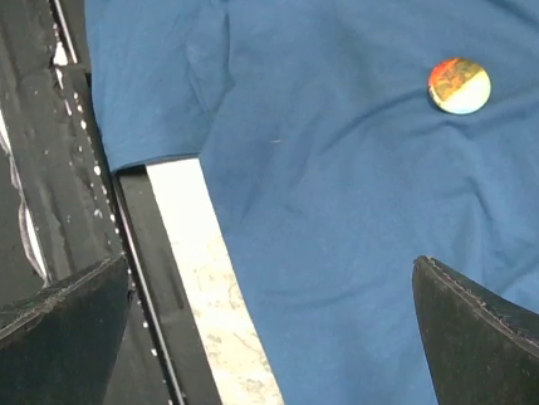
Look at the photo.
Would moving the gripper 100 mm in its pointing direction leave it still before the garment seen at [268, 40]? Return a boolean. true
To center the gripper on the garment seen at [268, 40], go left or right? Left, that's it.
